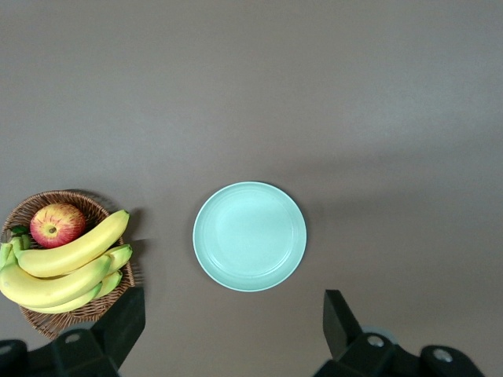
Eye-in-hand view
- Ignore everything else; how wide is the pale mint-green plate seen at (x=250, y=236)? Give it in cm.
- 20.3 centimetres.
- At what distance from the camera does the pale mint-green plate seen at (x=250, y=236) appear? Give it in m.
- 0.553 metres.
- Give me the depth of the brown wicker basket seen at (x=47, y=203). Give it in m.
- 0.514 metres.
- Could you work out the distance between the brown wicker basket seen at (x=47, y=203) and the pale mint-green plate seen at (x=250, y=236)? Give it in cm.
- 35.3 centimetres.
